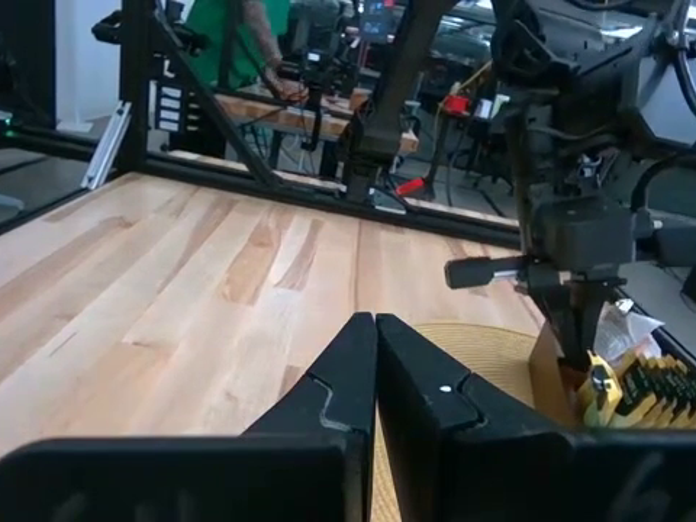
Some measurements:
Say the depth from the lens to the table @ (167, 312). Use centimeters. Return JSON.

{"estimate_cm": 40.0}

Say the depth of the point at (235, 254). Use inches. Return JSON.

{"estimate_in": 20.8}

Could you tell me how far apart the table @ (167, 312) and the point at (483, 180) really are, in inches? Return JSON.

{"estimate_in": 139.5}

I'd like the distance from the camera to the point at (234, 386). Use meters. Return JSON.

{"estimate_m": 0.336}

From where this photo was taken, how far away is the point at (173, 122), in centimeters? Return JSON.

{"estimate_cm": 92.1}

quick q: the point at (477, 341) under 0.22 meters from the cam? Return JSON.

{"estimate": false}

